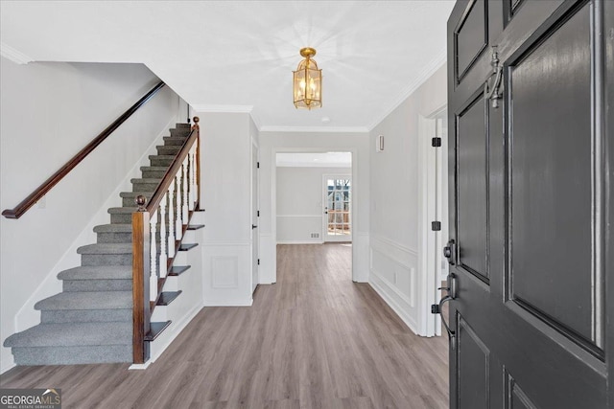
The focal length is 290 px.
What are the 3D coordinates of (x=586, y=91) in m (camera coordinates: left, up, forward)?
(-0.47, 0.19, 0.48)

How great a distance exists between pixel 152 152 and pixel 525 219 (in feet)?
14.7

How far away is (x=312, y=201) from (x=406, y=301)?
6.00 metres

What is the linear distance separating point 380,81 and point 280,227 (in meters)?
6.40

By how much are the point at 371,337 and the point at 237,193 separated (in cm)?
216

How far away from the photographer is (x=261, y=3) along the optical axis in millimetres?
1646

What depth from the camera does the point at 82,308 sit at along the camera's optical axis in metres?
2.35

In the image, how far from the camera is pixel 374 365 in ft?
7.20

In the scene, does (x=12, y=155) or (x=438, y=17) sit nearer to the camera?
(x=438, y=17)

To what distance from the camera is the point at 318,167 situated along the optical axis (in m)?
8.76

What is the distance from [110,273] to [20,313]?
63 centimetres

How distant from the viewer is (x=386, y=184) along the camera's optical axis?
362cm

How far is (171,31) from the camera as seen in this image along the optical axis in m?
1.91

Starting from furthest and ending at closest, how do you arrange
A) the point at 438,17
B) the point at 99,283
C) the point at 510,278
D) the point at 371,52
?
the point at 99,283 → the point at 371,52 → the point at 438,17 → the point at 510,278

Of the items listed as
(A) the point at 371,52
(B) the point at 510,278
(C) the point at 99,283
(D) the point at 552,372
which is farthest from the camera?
(C) the point at 99,283

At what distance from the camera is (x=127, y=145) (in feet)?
11.8

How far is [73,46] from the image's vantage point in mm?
2104

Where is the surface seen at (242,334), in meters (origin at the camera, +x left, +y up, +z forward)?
(0.61, -1.23, 2.71)

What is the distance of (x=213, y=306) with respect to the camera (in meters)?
3.44

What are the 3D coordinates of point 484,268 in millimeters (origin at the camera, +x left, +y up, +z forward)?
(-551, -200, 898)

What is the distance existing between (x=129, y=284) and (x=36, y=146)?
1.38m

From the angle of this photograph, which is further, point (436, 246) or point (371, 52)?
point (436, 246)
